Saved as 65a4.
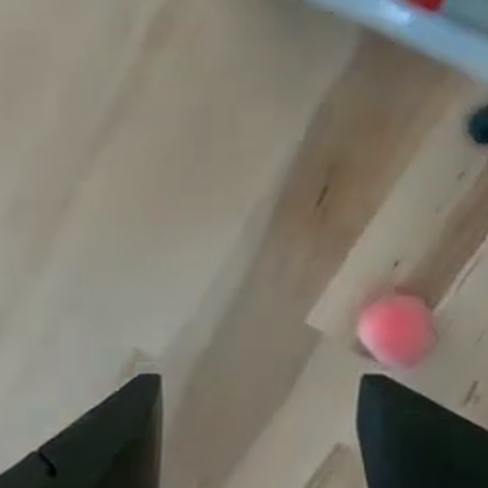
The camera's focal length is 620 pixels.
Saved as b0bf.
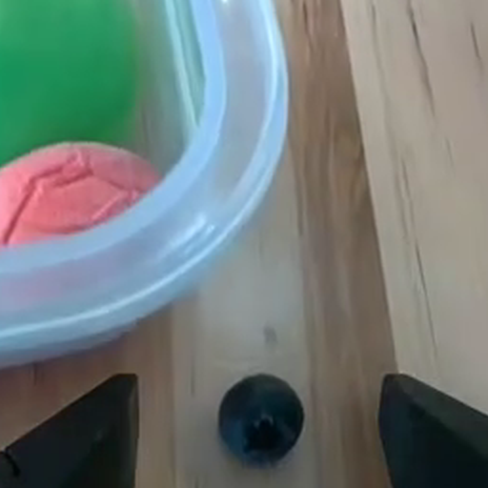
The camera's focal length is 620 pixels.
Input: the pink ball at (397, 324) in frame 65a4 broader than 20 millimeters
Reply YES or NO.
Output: YES
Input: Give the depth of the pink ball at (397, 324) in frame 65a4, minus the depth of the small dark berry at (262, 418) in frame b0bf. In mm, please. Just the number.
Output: 146
